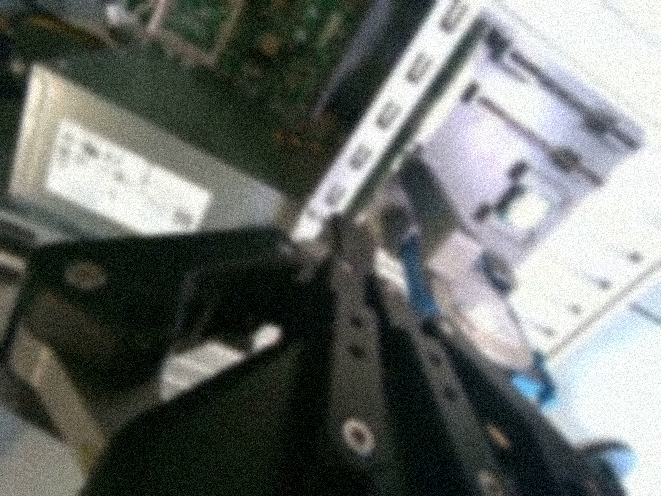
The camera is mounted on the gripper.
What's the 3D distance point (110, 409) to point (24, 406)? I'd say 0.9in.
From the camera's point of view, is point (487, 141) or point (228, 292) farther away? Point (487, 141) is further.
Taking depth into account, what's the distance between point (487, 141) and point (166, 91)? That's roughly 10.0in.
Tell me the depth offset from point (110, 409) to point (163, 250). Point (163, 250) is farther by 0.9in.
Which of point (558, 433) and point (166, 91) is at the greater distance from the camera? The farther one is point (166, 91).
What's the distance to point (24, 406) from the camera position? Approximately 2.9in.
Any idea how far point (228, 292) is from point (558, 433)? It's about 3.1in.
